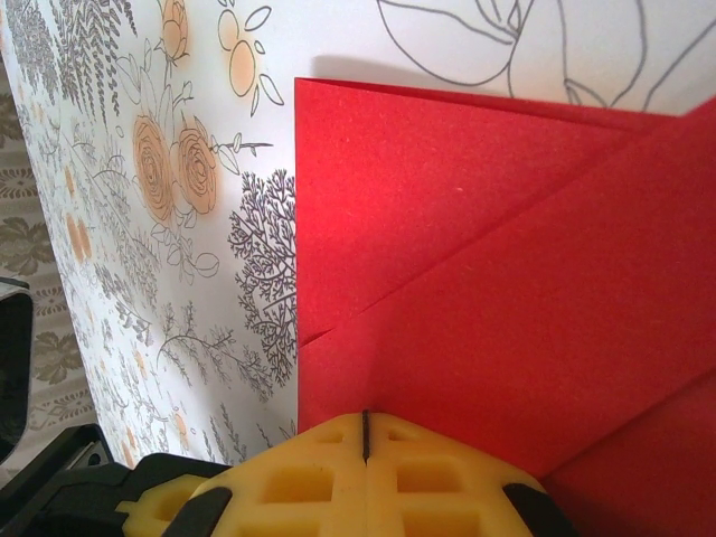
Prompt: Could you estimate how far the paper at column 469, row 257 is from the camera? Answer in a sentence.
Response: The camera sees the paper at column 469, row 257 at a depth of 6.5 centimeters.

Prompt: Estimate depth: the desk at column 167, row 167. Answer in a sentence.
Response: The desk at column 167, row 167 has a depth from the camera of 15.1 centimeters.

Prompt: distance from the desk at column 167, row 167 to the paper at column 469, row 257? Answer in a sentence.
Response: Going straight from the desk at column 167, row 167 to the paper at column 469, row 257 covers 12.5 centimeters.

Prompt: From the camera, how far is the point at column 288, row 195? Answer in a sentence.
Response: Seen from the camera, the point at column 288, row 195 lies at a depth of 9.9 centimeters.

